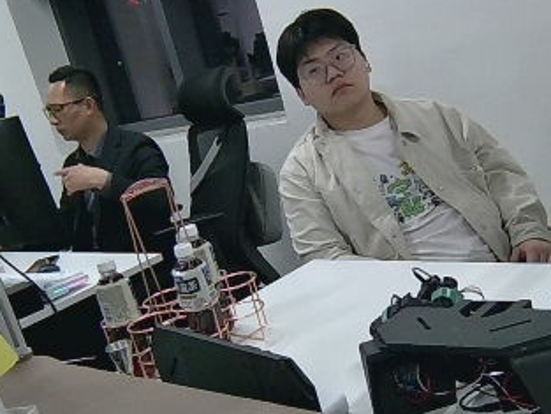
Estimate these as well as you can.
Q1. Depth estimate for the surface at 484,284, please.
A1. The depth is 1418 mm.

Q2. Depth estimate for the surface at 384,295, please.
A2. The depth is 1514 mm.

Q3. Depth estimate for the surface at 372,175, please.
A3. The depth is 1961 mm.

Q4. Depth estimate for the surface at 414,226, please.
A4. The depth is 1922 mm.

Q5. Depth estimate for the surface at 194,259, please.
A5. The depth is 1395 mm.

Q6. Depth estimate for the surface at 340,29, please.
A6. The depth is 1956 mm.

